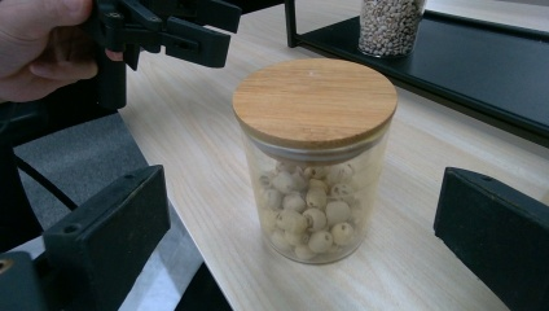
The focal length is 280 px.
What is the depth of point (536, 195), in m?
0.18
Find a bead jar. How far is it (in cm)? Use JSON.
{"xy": [315, 104], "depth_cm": 12.1}
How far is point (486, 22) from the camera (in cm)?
38.3
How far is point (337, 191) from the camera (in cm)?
12.5
